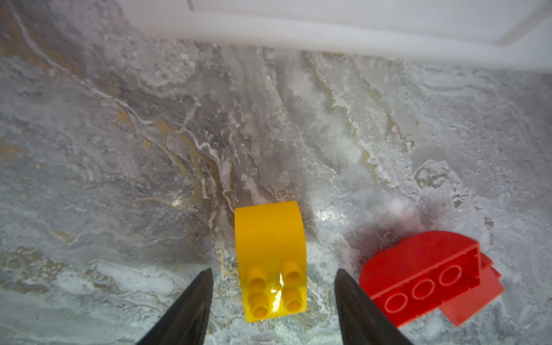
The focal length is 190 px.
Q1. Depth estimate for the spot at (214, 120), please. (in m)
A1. 0.085

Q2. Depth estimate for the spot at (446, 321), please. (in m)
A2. 0.155

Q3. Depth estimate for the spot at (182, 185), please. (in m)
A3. 0.091

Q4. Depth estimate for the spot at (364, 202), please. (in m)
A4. 0.109

